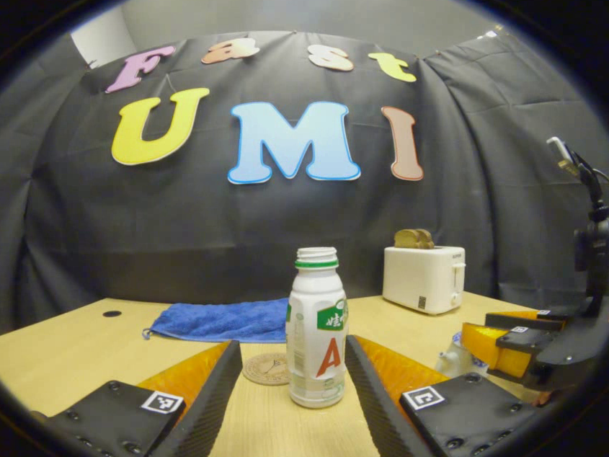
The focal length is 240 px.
Input: Which is at less depth: the surface at (476, 305) or the surface at (379, 197)?
Output: the surface at (476, 305)
Input: Give me the range from the camera to the surface at (313, 111).
Output: about 64.1 centimeters
Input: camera to the surface at (327, 284) distance pls
Output: about 19.6 centimeters
Input: How far away from the viewer does the surface at (460, 160) sit?
Output: about 75.4 centimeters
